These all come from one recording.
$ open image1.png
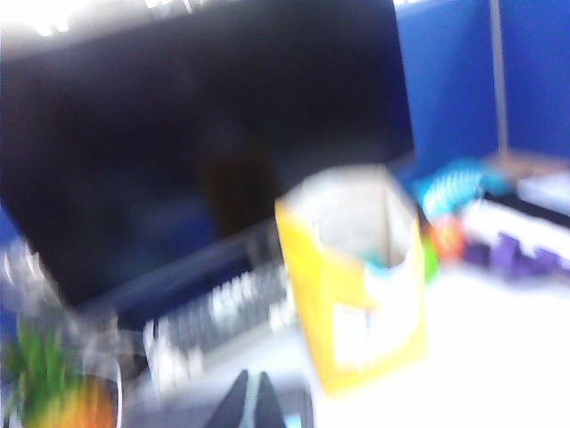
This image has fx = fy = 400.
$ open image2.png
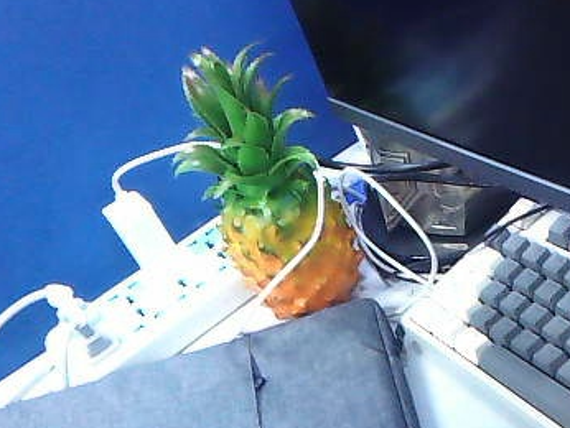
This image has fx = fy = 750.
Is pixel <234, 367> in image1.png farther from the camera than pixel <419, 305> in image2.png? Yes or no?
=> Yes.
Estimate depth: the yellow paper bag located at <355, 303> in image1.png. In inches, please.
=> Roughly 16.4 inches.
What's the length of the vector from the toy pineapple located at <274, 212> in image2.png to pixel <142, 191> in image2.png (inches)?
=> Roughly 8.1 inches.
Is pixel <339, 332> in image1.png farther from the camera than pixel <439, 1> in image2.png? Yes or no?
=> Yes.
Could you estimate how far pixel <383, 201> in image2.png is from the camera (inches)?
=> Roughly 22.8 inches.
